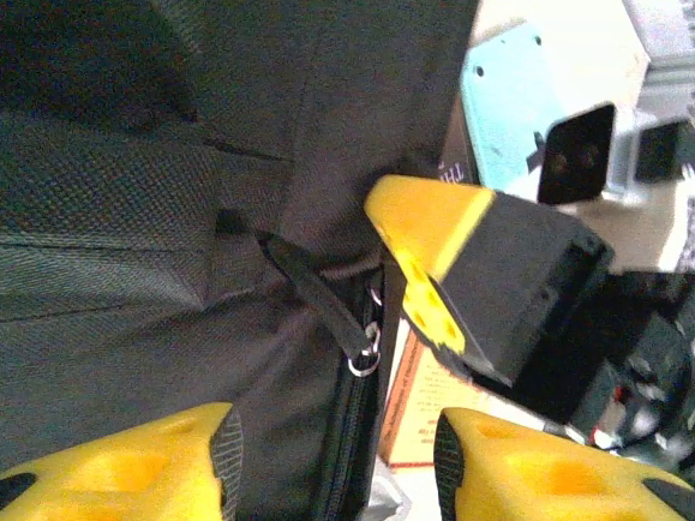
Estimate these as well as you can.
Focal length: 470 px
As seen in the photo, which lies farther from the camera: pixel (171, 232) or pixel (669, 4)? pixel (669, 4)
How far is pixel (591, 124) from me, looking through this camera? Use centimeters. A rough figure will do. Digits only. 19
Along the optical axis, what's the offset from pixel (139, 282) to pixel (509, 251)? Use centimeters. A rough figure will do. Digits only. 6
How far away does pixel (673, 327) sit from the point where this was shot? Use centimeters. A rough figure will do. Digits only. 14
Tell me the distance from the viewpoint to pixel (687, 409). Use centimeters. A rough figure will do. Digits only. 17
